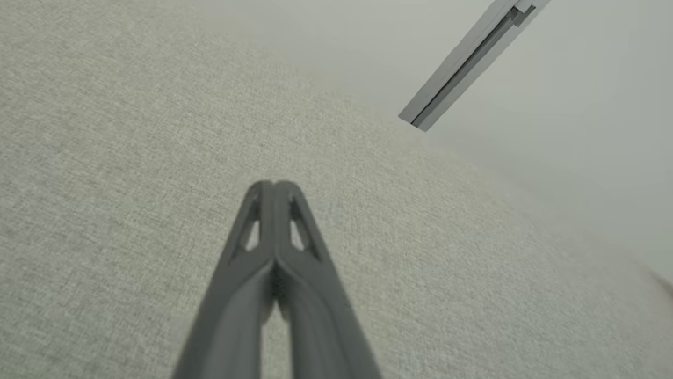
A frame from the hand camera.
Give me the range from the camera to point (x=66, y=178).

I'd estimate 0.178m.

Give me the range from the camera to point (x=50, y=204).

I'd estimate 0.167m.

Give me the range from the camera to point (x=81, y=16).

I'd estimate 0.267m.

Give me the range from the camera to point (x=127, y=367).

I'd estimate 0.146m.

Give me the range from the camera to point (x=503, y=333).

I'd estimate 0.278m.

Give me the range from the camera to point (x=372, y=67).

I'd estimate 0.724m.

